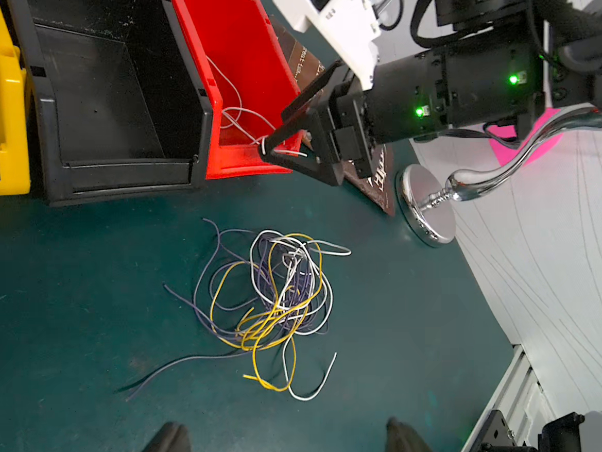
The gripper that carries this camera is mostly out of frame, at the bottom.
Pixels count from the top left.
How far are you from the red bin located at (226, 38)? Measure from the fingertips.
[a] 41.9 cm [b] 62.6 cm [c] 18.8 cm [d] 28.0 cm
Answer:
[a]
